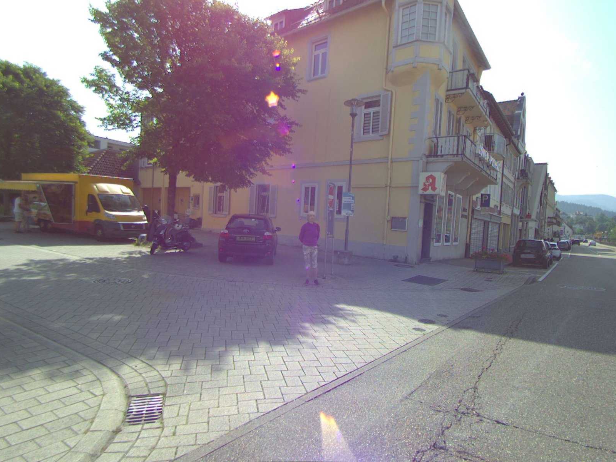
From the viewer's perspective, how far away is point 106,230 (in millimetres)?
15574

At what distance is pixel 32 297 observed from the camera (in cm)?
637

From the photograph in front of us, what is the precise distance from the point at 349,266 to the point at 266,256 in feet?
8.87

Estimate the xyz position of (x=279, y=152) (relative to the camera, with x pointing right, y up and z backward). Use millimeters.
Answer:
(-1479, 3927, -19704)

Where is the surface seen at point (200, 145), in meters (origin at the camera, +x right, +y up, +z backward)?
(-3.80, 2.89, -13.29)

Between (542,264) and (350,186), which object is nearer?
(350,186)

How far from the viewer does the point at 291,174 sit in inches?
753

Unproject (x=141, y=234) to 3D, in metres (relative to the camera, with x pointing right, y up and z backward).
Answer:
(-6.87, -0.14, -15.50)

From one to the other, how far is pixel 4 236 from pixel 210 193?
35.3ft

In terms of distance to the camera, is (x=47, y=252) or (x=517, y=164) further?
(x=517, y=164)

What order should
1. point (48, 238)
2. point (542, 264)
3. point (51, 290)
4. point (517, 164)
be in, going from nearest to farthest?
point (51, 290) < point (48, 238) < point (542, 264) < point (517, 164)

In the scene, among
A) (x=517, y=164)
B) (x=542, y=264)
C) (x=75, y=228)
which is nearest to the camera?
(x=75, y=228)

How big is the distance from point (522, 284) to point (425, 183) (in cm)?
492

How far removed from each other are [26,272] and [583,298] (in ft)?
41.5

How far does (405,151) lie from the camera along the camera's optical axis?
1519 cm

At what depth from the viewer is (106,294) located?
6.81 meters

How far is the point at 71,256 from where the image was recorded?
36.0ft

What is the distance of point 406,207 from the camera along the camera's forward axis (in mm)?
15159

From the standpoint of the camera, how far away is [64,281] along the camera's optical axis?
25.2 feet

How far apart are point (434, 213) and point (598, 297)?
8006 mm

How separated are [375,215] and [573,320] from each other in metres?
9.92

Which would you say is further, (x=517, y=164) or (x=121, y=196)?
(x=517, y=164)

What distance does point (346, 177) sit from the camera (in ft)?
46.5
